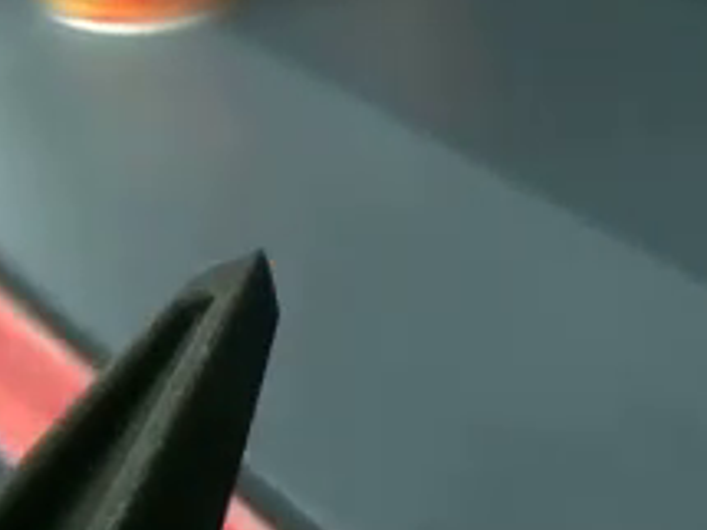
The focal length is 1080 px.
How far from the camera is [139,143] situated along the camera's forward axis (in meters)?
0.402

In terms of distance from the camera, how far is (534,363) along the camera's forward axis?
291 mm

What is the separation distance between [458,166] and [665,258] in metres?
0.083

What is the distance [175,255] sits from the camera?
351mm

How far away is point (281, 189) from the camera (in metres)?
0.370

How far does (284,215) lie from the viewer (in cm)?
35.8

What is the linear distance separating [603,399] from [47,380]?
16.8 cm

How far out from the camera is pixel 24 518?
9.1cm

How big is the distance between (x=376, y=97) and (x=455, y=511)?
0.187 m

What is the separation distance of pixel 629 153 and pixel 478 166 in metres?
0.051

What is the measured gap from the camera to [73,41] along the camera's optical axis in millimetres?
462

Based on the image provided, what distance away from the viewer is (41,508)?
0.092 meters

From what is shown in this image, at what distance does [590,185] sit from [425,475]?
12.4cm

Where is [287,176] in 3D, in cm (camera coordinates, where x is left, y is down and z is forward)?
(1.9, -2.9, 37.4)

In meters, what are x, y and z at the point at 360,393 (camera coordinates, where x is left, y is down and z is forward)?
(-0.003, 0.035, 0.294)

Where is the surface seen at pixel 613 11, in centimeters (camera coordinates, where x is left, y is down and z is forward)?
(-10.4, -10.2, 42.5)

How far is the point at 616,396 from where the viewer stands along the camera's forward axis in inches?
10.94
